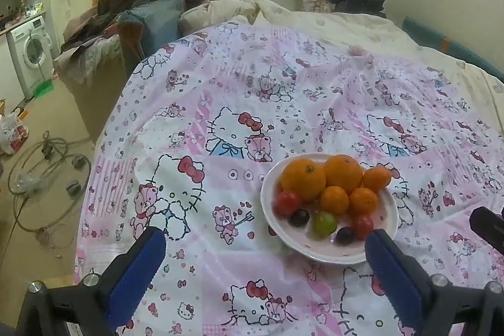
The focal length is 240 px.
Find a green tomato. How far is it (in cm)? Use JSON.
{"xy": [323, 221], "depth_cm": 28.4}
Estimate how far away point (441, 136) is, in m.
0.419
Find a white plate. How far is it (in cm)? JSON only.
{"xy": [321, 250], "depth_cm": 26.6}
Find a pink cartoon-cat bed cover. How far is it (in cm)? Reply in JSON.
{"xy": [236, 314], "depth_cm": 20.1}
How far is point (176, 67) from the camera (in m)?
0.467
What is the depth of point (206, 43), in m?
0.552
